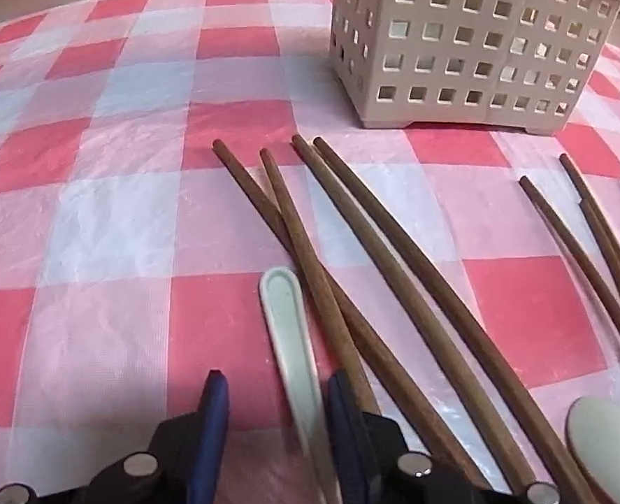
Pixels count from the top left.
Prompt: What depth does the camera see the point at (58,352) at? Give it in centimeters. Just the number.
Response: 12.8

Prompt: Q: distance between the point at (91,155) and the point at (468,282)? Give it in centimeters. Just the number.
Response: 18.3

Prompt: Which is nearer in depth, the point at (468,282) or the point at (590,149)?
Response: point at (468,282)

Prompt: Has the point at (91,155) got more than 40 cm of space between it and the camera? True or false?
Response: False

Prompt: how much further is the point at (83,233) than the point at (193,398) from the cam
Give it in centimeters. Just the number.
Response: 3.6

